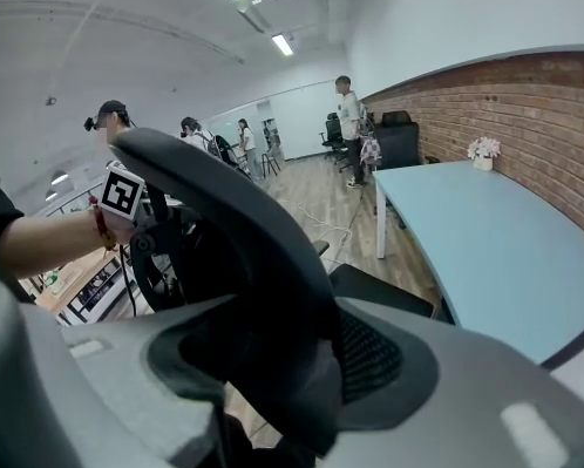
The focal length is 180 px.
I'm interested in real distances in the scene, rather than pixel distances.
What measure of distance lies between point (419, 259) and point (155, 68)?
5.677m

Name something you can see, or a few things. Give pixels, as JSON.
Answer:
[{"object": "brick wall", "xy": [524, 110]}]

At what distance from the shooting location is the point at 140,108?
2.895 meters

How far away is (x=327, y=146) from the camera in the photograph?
15.721ft

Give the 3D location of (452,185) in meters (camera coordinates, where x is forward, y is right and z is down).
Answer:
(0.748, 0.872, -0.234)

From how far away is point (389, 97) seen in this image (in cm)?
214.5

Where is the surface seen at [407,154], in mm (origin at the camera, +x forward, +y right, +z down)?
(1772, 1395, -921)

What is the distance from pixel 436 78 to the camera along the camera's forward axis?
95.9cm

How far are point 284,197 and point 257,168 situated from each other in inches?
75.93

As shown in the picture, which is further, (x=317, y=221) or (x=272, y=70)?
(x=272, y=70)

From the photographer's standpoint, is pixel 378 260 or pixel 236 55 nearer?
pixel 378 260

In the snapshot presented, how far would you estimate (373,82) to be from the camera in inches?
91.75

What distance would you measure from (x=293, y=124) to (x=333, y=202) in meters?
3.959

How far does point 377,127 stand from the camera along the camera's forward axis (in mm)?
1810

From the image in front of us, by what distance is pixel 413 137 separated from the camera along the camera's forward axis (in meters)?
1.675

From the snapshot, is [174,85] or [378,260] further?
[174,85]

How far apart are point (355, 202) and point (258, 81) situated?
199.99 inches

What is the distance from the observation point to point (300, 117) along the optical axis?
492.2 centimetres
